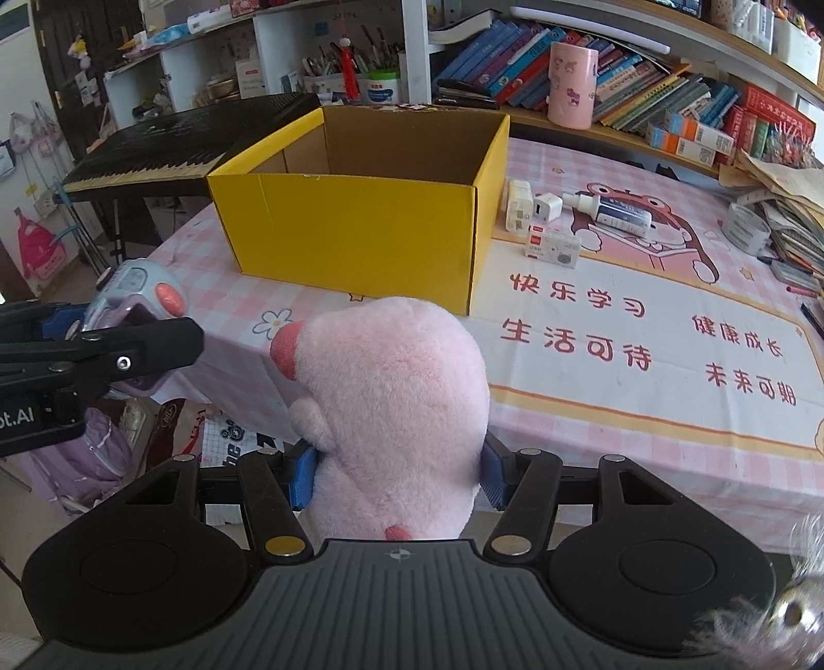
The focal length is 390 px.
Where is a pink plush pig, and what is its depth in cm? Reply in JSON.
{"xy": [391, 402], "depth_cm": 10.9}
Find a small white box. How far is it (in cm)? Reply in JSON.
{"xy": [551, 248], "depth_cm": 34.8}
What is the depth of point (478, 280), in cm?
34.3
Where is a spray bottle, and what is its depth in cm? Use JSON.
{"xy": [613, 212], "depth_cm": 38.6}
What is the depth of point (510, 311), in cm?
31.8
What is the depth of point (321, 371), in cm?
11.6
